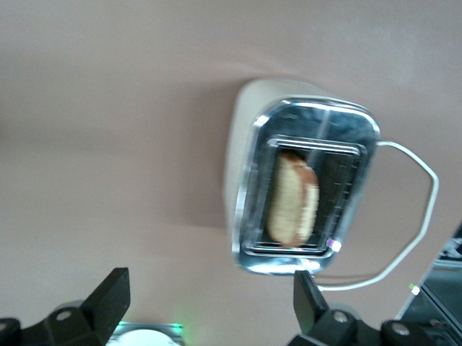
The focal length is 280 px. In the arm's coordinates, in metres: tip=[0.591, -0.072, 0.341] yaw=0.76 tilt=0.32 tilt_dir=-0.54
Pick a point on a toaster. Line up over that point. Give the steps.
Toaster: at (338, 130)
Spot straight below the gripper: (205, 127)
Gap right in the picture ≈ 0.143 m
Gap up in the picture ≈ 0.039 m
Picture right, in the arm's axes = (cos(yaw), sin(yaw)) = (cos(0.76), sin(0.76)) = (0.725, 0.689)
Picture up, in the arm's axes = (-sin(yaw), cos(yaw)) = (-0.689, 0.725)
Move = gap right × picture right + gap up × picture up = 0.143 × (0.725, 0.689) + 0.039 × (-0.689, 0.725) = (0.077, 0.127) m
Goal = tip + move = (0.591, -0.072) + (0.077, 0.127) = (0.668, 0.055) m
Distance to move = √(0.077² + 0.127²) = 0.149 m
Lined up before the move (within 0.02 m)? 0.149 ≥ 0.02, so no
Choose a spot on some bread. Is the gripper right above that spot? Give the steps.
Bread: at (292, 200)
Spot straight below the gripper: (205, 127)
Gap right in the picture ≈ 0.093 m
Gap up in the picture ≈ -0.034 m
Picture right, in the arm's axes = (cos(yaw), sin(yaw)) = (cos(0.76), sin(0.76)) = (0.725, 0.689)
Picture up, in the arm's axes = (-sin(yaw), cos(yaw)) = (-0.689, 0.725)
Move = gap right × picture right + gap up × picture up = 0.093 × (0.725, 0.689) + (-0.034) × (-0.689, 0.725) = (0.091, 0.039) m
Goal = tip + move = (0.591, -0.072) + (0.091, 0.039) = (0.682, -0.033) m
Distance to move = √(0.091² + 0.039²) = 0.099 m
Lined up (within 0.02 m)? 0.099 ≥ 0.02, so no
